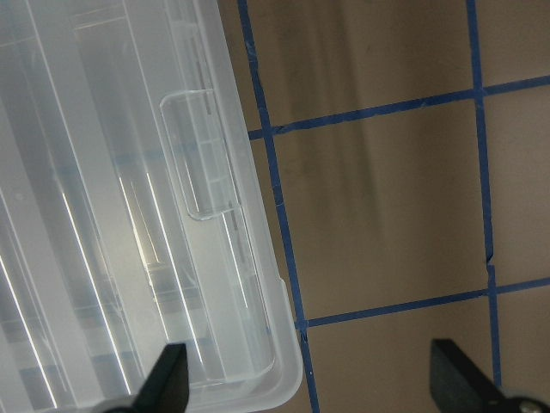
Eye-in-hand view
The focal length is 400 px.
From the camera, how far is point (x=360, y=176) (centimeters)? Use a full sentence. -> From the lens, point (x=360, y=176) is about 46 cm away.
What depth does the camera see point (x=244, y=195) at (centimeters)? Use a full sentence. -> Point (x=244, y=195) appears at a camera distance of 27 cm.
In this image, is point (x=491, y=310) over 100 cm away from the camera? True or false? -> false
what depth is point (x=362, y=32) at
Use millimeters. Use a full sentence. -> Relative to the camera, point (x=362, y=32) sits at a depth of 423 mm.
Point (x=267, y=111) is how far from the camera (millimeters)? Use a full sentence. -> The distance between the lens and point (x=267, y=111) is 439 mm.
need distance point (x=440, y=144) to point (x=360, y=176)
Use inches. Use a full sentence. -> Point (x=360, y=176) lies at a distance from point (x=440, y=144) of about 4 in.
